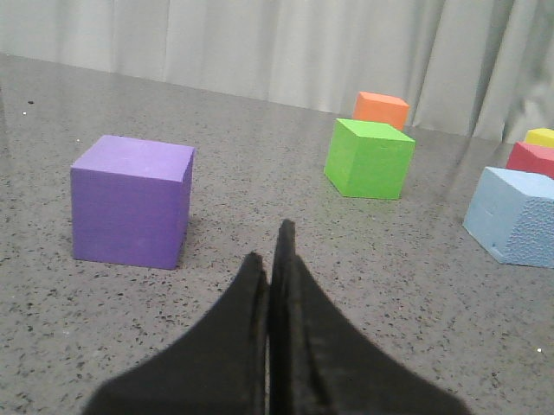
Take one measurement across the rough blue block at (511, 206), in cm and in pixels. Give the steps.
Real size ≈ 8.1 cm
Edge pixels: (506, 264), (515, 171)
Size in pixels = √((515 - 506)² + (264 - 171)²) = 93 px
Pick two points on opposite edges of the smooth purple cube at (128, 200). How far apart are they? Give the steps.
Real size ≈ 8.3 cm
Edge pixels: (122, 263), (135, 138)
Size in pixels = √((135 - 122)² + (263 - 138)²) = 126 px
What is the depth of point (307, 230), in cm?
33.6
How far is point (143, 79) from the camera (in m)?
0.73
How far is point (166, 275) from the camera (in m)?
0.25
